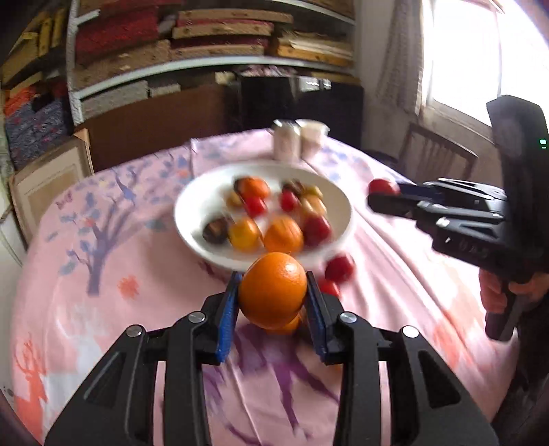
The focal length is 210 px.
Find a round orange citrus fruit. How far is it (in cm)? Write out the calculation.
Position in the image: (273, 287)
Edges: (244, 275), (302, 304)
Span in pixels = √((302 - 244)² + (304 - 275)²) = 65 px
Physical span ≈ 3.3 cm
Depth = focal length · physical span / span in pixels = 210 · 3.3 / 65 = 10.7 cm
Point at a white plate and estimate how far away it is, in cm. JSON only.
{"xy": [201, 202], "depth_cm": 31.6}
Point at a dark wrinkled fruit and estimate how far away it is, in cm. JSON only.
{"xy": [216, 231], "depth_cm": 25.0}
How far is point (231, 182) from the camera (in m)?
0.368
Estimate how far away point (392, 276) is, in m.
0.235
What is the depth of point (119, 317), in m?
0.177
